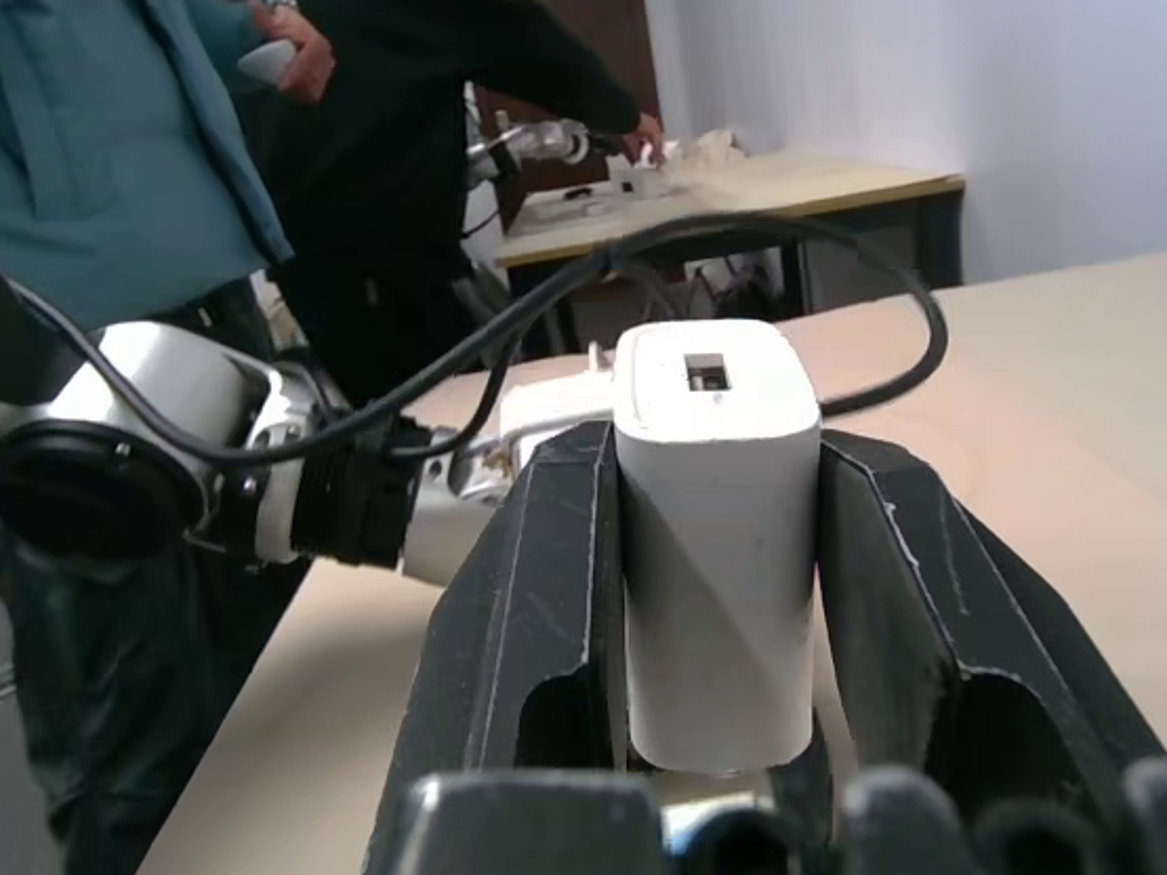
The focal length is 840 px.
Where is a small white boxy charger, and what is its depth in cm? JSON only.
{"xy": [713, 537], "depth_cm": 8.9}
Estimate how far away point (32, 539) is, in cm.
27.3
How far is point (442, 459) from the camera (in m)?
0.303
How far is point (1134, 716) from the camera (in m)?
0.060
